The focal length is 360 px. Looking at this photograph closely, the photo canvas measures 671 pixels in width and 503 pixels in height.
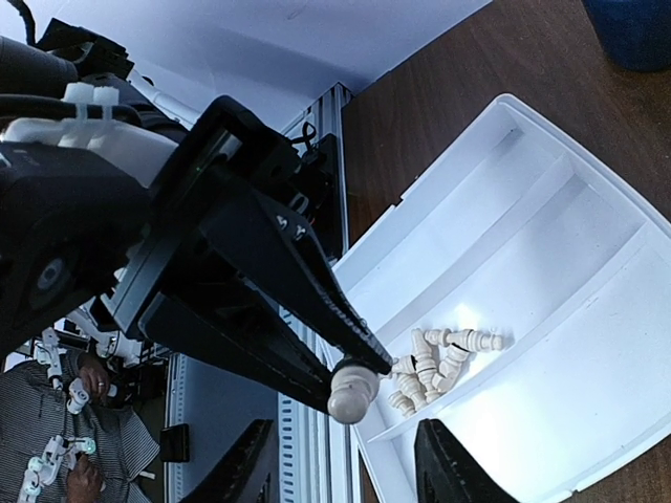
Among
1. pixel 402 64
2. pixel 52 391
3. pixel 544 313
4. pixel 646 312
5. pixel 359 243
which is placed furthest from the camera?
pixel 52 391

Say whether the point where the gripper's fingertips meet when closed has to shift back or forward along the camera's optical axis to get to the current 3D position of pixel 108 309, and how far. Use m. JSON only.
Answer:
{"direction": "forward", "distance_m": 0.018}

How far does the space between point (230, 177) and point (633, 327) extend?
0.800 feet

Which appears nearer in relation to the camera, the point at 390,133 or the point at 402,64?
the point at 390,133

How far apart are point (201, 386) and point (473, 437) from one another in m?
0.497

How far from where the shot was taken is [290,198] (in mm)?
149

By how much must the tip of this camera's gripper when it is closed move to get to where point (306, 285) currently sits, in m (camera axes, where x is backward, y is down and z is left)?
(-0.016, -0.043, 0.012)

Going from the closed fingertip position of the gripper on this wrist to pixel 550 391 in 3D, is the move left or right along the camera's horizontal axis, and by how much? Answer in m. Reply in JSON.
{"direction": "right", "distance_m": 0.142}

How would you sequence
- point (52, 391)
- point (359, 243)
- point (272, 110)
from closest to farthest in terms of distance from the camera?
point (359, 243)
point (272, 110)
point (52, 391)

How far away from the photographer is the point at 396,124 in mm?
414

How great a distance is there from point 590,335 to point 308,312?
199 mm

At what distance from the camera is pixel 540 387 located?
20.7cm

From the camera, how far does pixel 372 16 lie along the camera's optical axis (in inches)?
17.20

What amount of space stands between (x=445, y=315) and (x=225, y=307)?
8.06 inches

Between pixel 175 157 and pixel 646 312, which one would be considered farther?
pixel 646 312

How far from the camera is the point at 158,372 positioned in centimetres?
80.7

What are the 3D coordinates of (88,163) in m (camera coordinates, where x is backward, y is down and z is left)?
(-0.057, -0.017, 0.050)

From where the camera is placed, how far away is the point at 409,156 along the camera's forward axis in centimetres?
38.1

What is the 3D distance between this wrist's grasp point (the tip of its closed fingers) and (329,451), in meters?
0.278

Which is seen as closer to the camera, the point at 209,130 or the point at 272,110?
the point at 209,130

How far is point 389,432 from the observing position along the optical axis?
0.254 metres

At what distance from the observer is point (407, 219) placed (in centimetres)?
32.6

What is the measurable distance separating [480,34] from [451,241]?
0.267 meters

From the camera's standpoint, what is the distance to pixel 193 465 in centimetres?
51.4

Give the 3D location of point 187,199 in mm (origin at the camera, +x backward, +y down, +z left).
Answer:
(-105, -16, 49)

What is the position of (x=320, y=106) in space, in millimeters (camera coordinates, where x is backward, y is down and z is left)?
(-564, -239, 34)
